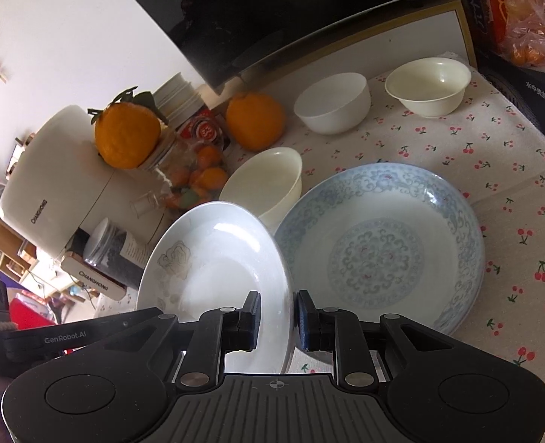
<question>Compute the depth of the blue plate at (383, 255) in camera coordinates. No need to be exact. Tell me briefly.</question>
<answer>Estimated at 22 cm.</answer>
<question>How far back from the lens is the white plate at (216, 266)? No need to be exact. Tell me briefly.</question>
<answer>It's 19 cm away.</answer>
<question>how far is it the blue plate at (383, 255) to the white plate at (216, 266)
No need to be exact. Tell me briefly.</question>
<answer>My estimate is 13 cm.</answer>
